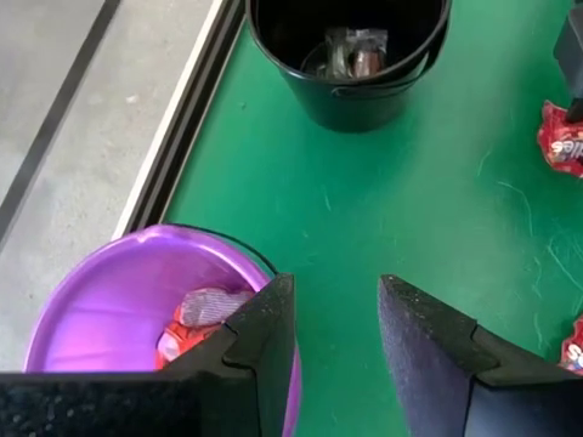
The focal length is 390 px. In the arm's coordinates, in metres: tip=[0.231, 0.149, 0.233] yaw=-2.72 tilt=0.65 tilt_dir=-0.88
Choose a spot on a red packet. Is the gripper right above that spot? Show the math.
Red packet: pixel (567, 140)
Spot straight below the gripper: (370, 318)
Error right in the image ≈ 0.170 m
Error up in the image ≈ 0.142 m
Image right, in the arm's axes = (cos(yaw), sin(yaw)) = (cos(-2.72), sin(-2.72)) = (-0.912, -0.409)
Image up, in the arm's axes = (-sin(yaw), cos(yaw)) = (0.409, -0.912)
Move = error right · image right + error up · image up = 0.170 · (-0.912, -0.409) + 0.142 · (0.409, -0.912) = (-0.097, -0.199) m
New position = tip + move = (0.231, 0.149) + (-0.097, -0.199) = (0.134, -0.050) m
Length of the move = √((-0.097)² + (-0.199)²) = 0.221 m
Lined up (within 0.02 m)? 0.221 ≥ 0.02, so no
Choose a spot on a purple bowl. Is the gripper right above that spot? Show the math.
Purple bowl: pixel (106, 316)
Spot straight below the gripper: (370, 318)
Error right in the image ≈ -0.179 m
Error up in the image ≈ -0.001 m
Image right, in the arm's axes = (cos(yaw), sin(yaw)) = (cos(-2.72), sin(-2.72)) = (-0.912, -0.409)
Image up, in the arm's axes = (-sin(yaw), cos(yaw)) = (0.409, -0.912)
Move = error right · image right + error up · image up = -0.179 · (-0.912, -0.409) + (-0.001) · (0.409, -0.912) = (0.163, 0.074) m
New position = tip + move = (0.231, 0.149) + (0.163, 0.074) = (0.394, 0.223) m
Length of the move = √(0.163² + 0.074²) = 0.179 m
Lined up (within 0.02 m)? 0.179 ≥ 0.02, so no
